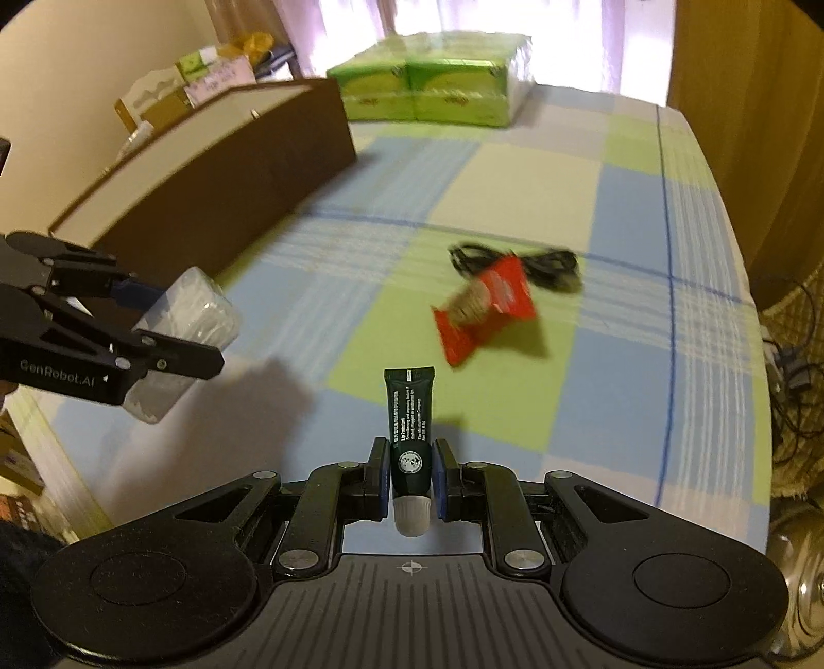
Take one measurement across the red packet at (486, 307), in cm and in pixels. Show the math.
True size ~ 6.7 cm
Edge pixels: (440, 336), (527, 282)
Apparent size = sqrt((527 - 440)**2 + (336 - 282)**2) = 102 px
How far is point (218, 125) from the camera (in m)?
0.45
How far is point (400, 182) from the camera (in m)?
0.38
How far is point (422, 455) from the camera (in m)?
0.13
